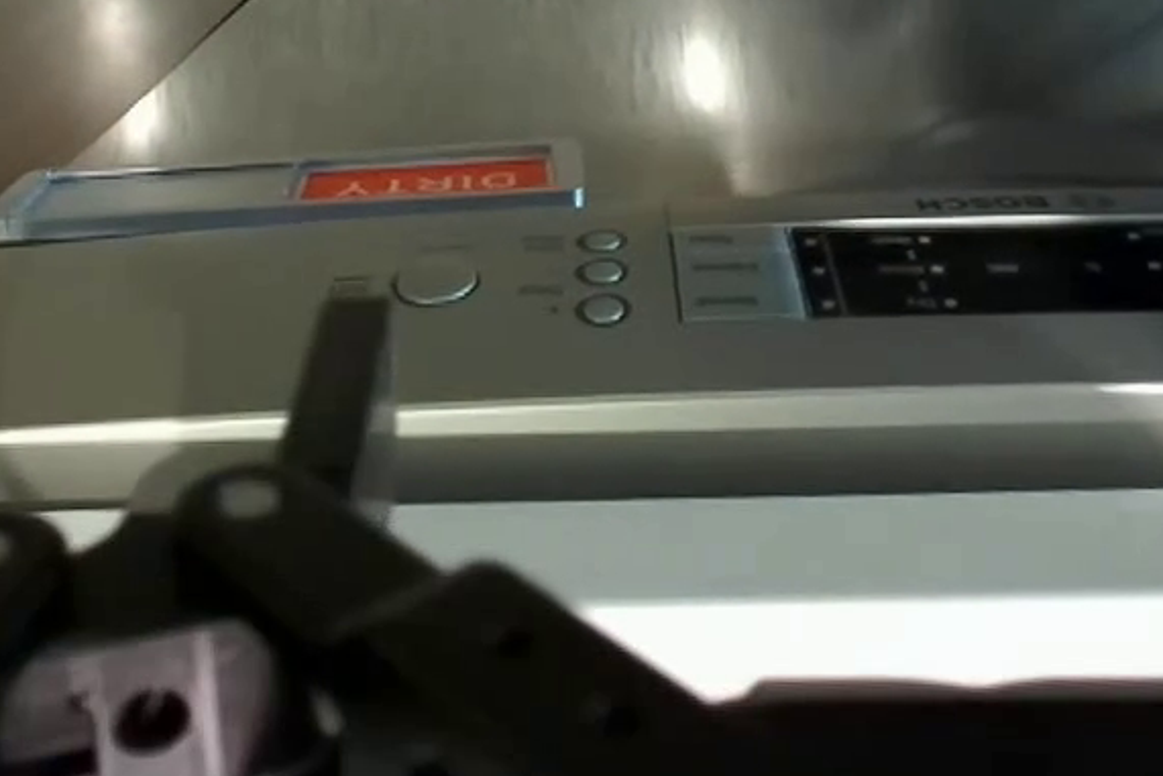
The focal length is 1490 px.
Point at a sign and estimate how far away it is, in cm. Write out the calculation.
Pixel: (510, 174)
Edges: (297, 189), (551, 172)
Size in pixels = √((551 - 297)² + (189 - 172)²) = 255 px
Actual size ≈ 7.8 cm
Distance from the camera = focal length × actual size / size in pixels = 1490 × 7.8 / 255 = 45.6 cm
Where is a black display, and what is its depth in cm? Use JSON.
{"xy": [1072, 265], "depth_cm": 36.5}
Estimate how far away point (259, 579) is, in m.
0.106
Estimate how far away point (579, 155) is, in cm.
46.7
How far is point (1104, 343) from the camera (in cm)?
33.7
